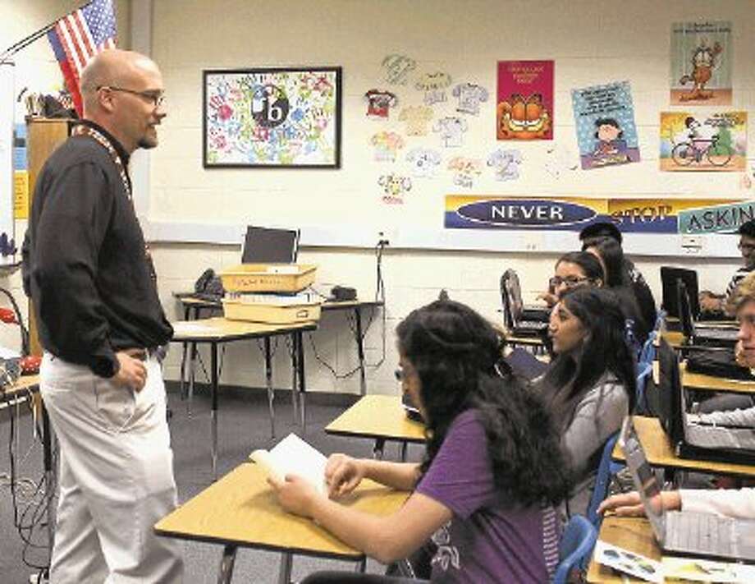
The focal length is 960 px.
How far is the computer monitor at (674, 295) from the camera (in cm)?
559.0
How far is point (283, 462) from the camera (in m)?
2.148
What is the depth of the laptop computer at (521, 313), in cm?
565.6
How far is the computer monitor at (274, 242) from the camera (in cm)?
632.4
